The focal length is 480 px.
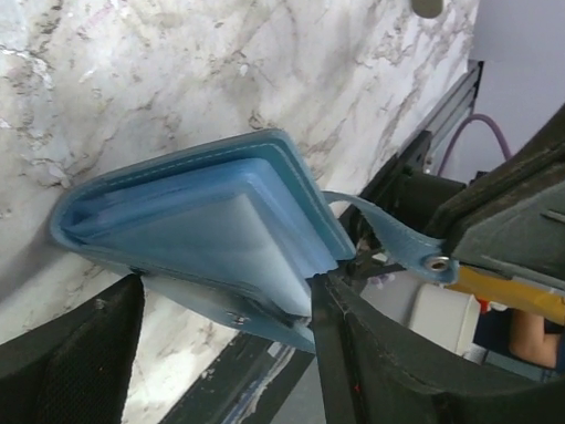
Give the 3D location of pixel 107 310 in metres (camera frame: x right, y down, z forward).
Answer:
(-0.040, 0.022, 0.106)

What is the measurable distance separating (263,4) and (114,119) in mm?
96

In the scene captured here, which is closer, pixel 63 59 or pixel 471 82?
pixel 63 59

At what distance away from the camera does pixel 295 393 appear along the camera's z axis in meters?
0.405

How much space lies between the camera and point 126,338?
121 mm

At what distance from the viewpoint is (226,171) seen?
13.0cm

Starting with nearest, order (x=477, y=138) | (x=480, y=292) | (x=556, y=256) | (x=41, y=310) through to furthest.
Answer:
(x=41, y=310), (x=556, y=256), (x=477, y=138), (x=480, y=292)

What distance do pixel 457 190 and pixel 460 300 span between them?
381mm

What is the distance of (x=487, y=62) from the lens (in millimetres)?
682

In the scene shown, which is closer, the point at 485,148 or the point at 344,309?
the point at 344,309

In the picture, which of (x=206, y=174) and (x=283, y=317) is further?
(x=283, y=317)

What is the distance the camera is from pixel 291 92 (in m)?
0.260

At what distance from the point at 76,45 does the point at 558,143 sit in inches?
6.42

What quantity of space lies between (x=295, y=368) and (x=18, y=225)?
0.291 m

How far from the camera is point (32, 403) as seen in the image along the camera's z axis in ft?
0.222

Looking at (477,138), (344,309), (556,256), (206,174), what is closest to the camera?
(344,309)

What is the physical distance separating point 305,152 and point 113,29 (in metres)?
0.163

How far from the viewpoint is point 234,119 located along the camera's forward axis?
22.2 cm

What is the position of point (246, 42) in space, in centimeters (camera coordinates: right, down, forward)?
(-1.6, -7.4, 21.2)

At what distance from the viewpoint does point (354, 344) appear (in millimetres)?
94

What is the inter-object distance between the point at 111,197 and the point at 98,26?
53 millimetres

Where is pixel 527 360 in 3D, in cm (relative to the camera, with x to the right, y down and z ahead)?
(67.7, 41.1, 135.6)

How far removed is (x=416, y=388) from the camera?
0.063 m
